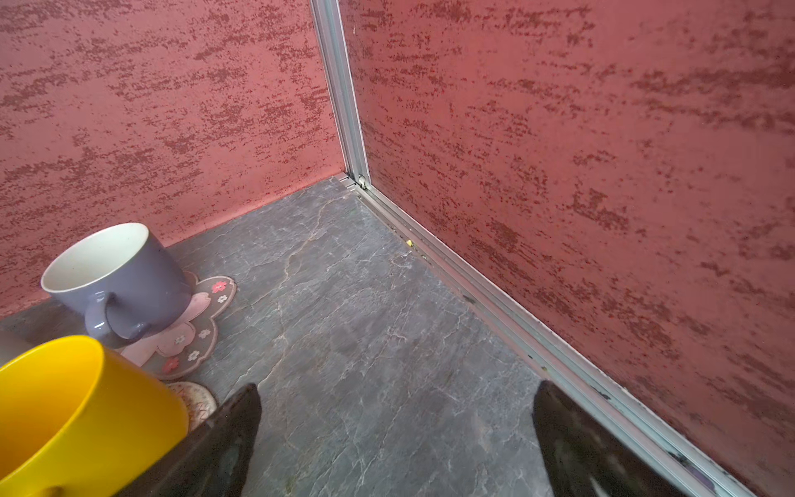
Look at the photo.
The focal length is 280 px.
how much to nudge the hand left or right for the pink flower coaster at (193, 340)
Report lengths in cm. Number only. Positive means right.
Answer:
-20.5
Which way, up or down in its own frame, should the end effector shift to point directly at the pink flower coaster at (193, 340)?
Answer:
down
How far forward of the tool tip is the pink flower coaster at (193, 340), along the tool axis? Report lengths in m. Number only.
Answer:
0.158
